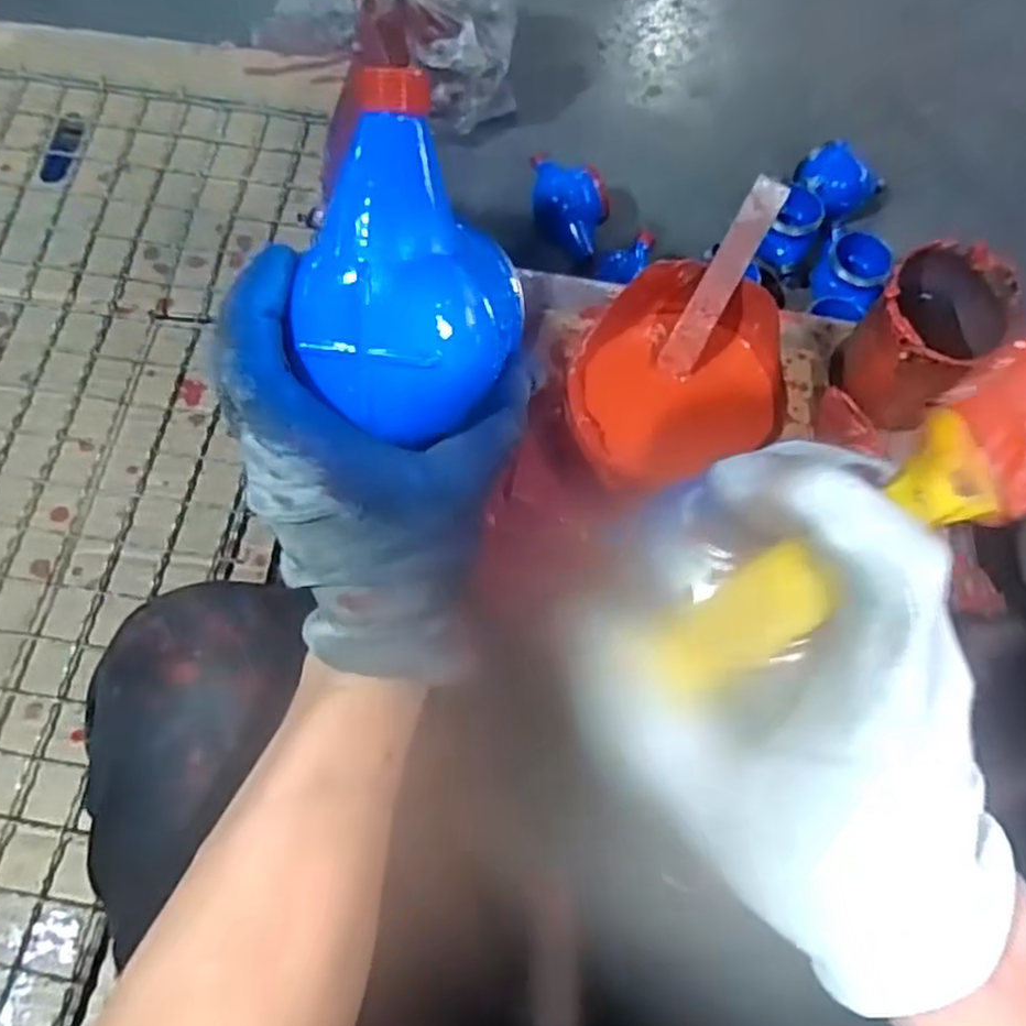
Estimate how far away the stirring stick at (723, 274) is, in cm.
59.2
